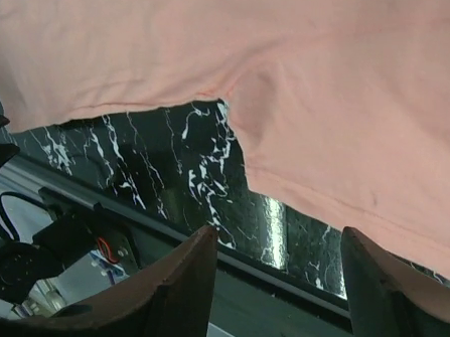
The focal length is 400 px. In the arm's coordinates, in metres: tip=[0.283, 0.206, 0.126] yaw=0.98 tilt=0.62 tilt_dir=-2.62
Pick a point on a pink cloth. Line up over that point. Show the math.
Pink cloth: pixel (405, 77)
Going straight down, the gripper lands at: (387, 120)
Gap right in the image ≈ 0.006 m
Gap up in the image ≈ 0.027 m
Image right, in the arm's axes = (cos(yaw), sin(yaw)) = (cos(0.98), sin(0.98)) = (0.557, 0.830)
Image up, in the arm's axes = (-sin(yaw), cos(yaw)) = (-0.830, 0.557)
Move = gap right · image right + gap up · image up = 0.006 · (0.557, 0.830) + 0.027 · (-0.830, 0.557) = (-0.019, 0.020) m
Target = tip + move = (0.283, 0.206) + (-0.019, 0.020) = (0.264, 0.226) m
Length of the move = √((-0.019)² + 0.020²) = 0.028 m
Lined up before moving (within 0.02 m)? 0.028 ≥ 0.02, so no
